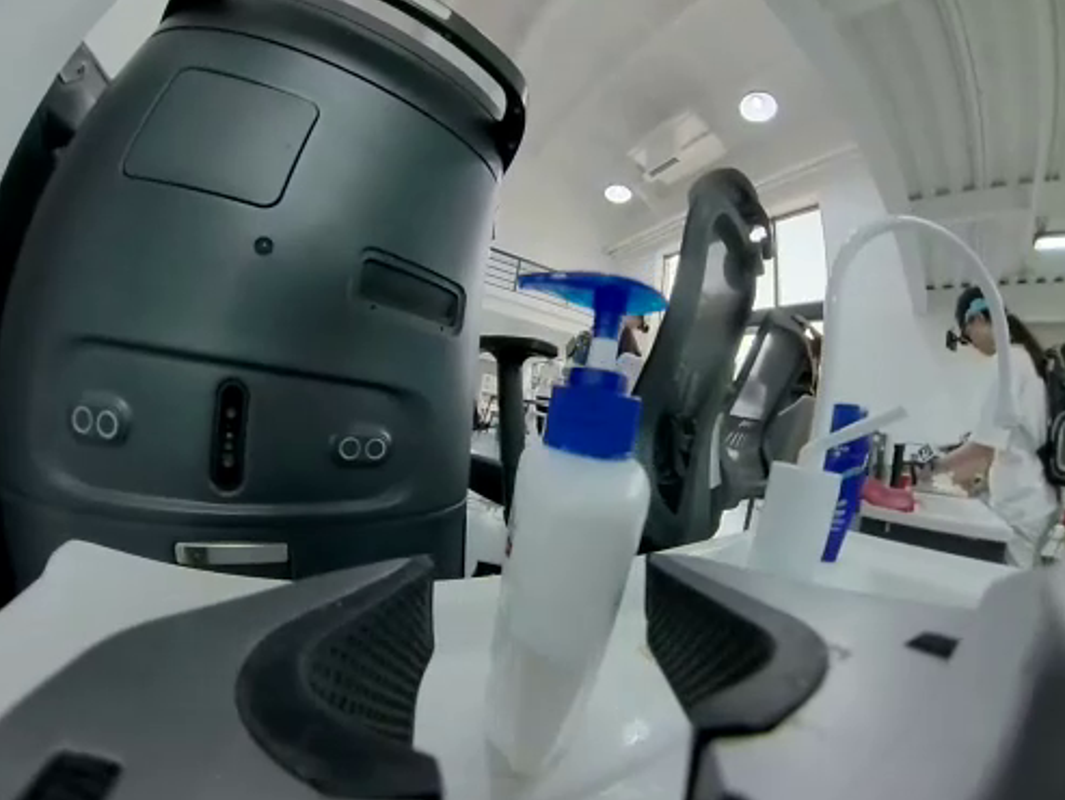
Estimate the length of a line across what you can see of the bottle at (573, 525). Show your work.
True size ≈ 3.5 cm
Endpoints: (510, 520), (641, 531)
Size in pixels = √((641 - 510)² + (531 - 520)²) = 131 px
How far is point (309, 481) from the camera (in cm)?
25.0
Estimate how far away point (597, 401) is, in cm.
9.6
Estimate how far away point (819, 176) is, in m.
3.59
